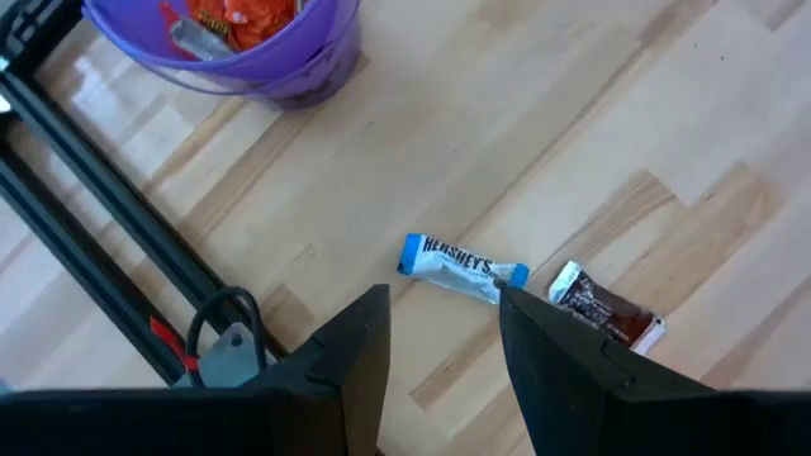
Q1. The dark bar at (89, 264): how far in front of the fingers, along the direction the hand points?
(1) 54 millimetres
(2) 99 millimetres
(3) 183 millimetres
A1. 3

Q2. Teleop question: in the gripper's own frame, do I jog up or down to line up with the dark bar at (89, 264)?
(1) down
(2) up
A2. 1

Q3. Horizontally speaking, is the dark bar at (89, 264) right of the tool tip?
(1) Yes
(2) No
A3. 2

